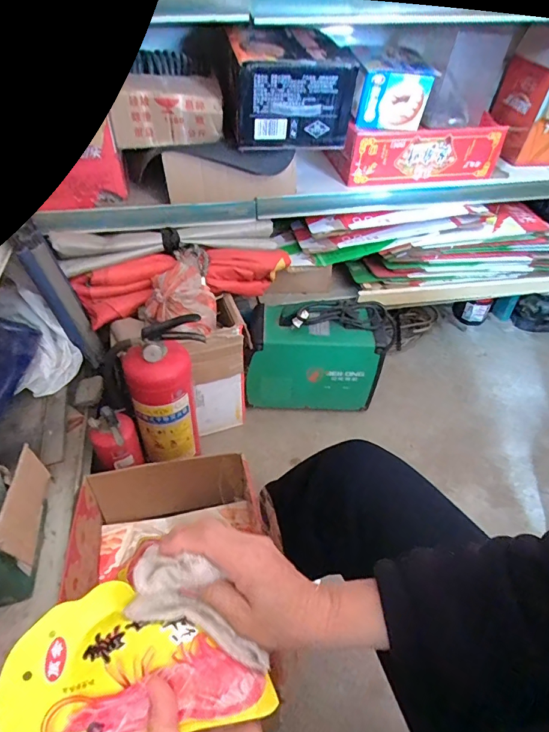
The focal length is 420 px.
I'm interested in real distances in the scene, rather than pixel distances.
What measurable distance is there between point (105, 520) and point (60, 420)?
0.216 metres

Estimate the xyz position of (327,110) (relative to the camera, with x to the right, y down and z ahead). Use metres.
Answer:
(0.108, -0.528, 0.871)

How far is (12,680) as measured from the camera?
0.864 feet

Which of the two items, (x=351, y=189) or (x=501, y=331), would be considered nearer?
(x=351, y=189)

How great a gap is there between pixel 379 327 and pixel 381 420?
266 millimetres

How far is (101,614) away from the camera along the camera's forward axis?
30.6 centimetres

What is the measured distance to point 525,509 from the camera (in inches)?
38.57

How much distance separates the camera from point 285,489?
2.331ft

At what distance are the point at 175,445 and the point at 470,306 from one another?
43.10 inches

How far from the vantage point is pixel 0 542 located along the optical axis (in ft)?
1.810

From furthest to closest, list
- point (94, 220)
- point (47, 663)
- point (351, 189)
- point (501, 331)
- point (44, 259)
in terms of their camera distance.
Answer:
point (501, 331) → point (351, 189) → point (94, 220) → point (44, 259) → point (47, 663)

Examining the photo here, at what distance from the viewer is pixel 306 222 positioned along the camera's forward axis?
1.159 metres

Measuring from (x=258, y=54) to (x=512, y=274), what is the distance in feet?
3.083

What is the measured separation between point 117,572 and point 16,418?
35.3 centimetres

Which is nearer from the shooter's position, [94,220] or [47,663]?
[47,663]

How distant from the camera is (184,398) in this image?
0.826 meters

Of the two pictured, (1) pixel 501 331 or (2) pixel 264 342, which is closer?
(2) pixel 264 342

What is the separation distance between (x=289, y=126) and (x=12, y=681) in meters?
0.959

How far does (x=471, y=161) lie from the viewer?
1.155 metres

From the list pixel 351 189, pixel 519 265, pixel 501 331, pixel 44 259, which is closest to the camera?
pixel 44 259

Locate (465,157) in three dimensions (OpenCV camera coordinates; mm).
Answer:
(512, -560, 1136)

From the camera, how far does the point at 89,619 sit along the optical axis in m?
0.302

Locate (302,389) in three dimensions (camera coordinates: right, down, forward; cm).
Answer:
(7.5, 6.5, 112.1)
